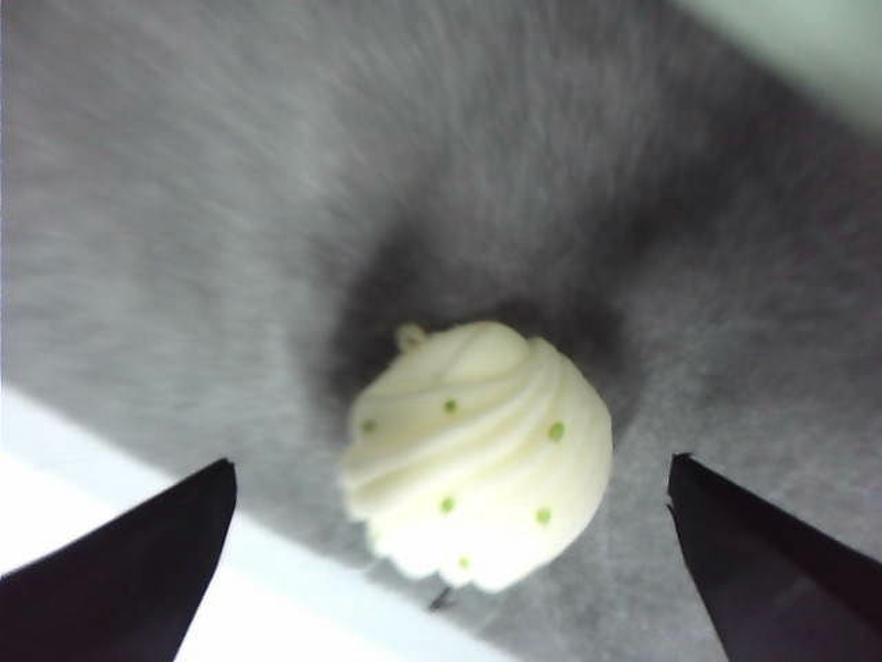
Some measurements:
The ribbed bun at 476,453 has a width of 5.6 cm.
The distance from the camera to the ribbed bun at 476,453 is 12.0 cm.
